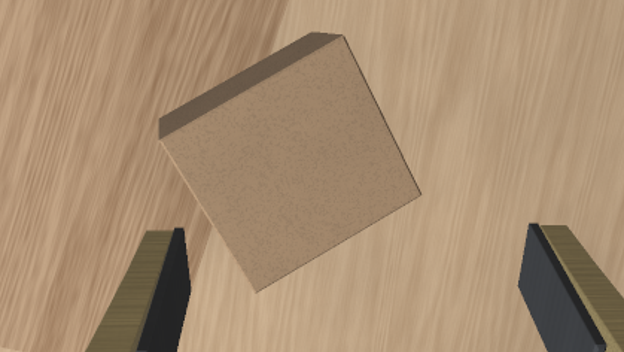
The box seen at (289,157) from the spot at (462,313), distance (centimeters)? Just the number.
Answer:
14
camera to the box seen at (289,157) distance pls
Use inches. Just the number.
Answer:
9
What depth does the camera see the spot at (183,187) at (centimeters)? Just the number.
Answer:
29
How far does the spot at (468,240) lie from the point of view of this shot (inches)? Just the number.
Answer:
13
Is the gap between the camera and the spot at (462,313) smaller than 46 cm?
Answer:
Yes
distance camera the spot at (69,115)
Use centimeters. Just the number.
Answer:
27
